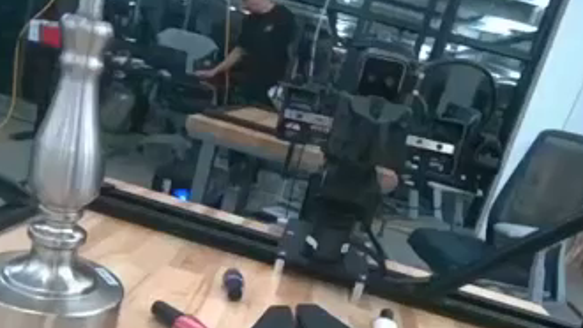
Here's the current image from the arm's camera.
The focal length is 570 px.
<question>Quick one: how much further out is the point at (6, 55) than the point at (253, 295)?
A) 788.2 centimetres B) 376.1 centimetres</question>
<answer>B)</answer>
<question>nearer the camera? the point at (163, 219) or the point at (442, 251)
A) the point at (163, 219) B) the point at (442, 251)</question>
<answer>A)</answer>
<question>quick check: the point at (121, 261) or the point at (310, 194) closer to cam?
A) the point at (310, 194) B) the point at (121, 261)</question>
<answer>B)</answer>
<question>I'd like the distance from the camera to the point at (16, 62).
A) 440.7 centimetres B) 852.3 centimetres</question>
<answer>A)</answer>
